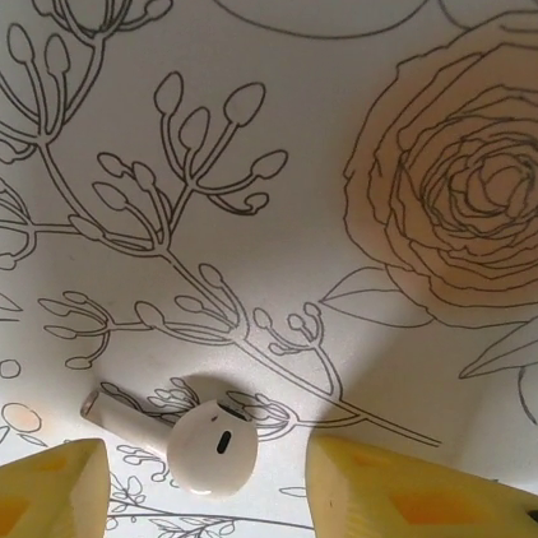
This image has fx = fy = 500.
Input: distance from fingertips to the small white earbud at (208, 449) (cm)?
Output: Something like 1.1 centimetres.
